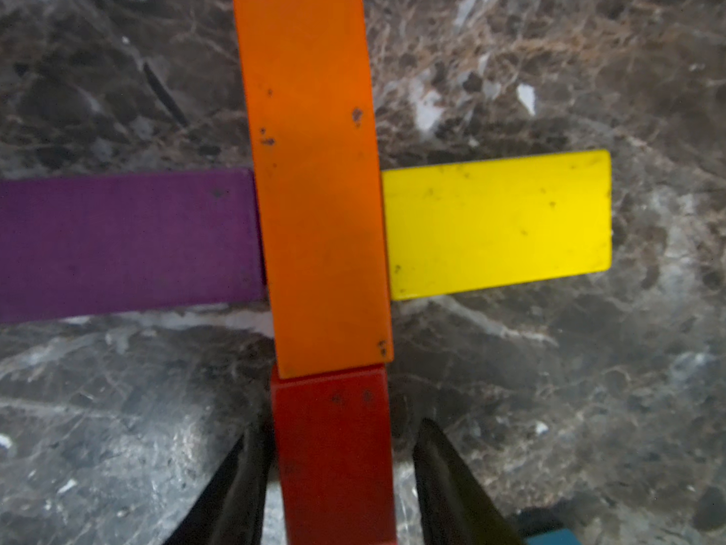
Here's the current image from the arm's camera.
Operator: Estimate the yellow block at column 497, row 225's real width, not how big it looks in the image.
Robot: approx. 3.0cm
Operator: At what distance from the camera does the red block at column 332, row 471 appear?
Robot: approx. 8.4cm
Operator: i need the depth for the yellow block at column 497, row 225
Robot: approx. 8.3cm
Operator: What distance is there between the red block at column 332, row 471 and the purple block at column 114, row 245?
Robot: approx. 7.2cm
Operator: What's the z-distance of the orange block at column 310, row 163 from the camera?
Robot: approx. 7.7cm
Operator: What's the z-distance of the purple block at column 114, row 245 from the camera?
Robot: approx. 7.3cm
